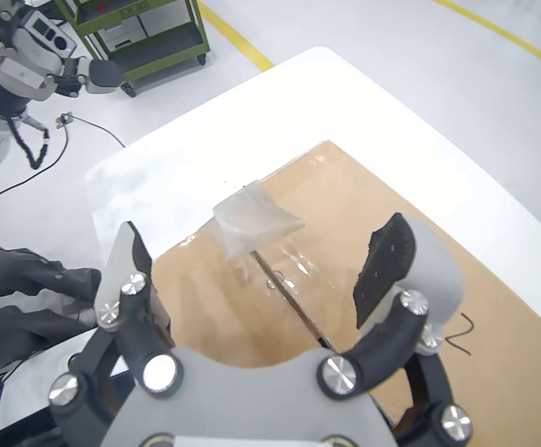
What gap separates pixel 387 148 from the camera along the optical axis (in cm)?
39.0

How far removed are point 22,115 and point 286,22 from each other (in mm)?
1992

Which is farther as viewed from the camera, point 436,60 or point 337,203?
point 436,60

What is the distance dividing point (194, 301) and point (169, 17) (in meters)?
1.869

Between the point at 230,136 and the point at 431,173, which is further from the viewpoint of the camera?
the point at 230,136

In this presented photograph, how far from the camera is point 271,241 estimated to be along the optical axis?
183 millimetres

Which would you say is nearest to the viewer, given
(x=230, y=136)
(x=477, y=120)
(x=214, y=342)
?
(x=214, y=342)

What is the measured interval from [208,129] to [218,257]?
1.124 ft

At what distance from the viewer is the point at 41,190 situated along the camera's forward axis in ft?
3.980

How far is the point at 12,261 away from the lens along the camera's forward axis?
1.916 ft

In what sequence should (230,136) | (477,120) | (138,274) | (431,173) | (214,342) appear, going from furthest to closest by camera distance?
(477,120) → (230,136) → (431,173) → (214,342) → (138,274)

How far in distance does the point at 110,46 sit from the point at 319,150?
6.136 feet

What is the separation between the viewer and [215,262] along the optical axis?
18.7 cm

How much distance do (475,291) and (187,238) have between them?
21.5 centimetres

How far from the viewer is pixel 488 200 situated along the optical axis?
33.9cm

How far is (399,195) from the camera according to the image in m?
0.189

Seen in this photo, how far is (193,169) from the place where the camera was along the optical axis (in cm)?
41.7

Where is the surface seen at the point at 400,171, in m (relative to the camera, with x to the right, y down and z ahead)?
(0.205, -0.082, 0.372)

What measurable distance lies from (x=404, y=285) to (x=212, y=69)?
1794 mm

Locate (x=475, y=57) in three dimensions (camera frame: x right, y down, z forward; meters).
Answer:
(1.304, -1.040, 1.359)

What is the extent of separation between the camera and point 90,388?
0.061m

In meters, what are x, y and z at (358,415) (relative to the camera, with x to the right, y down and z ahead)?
(0.019, 0.042, 0.052)
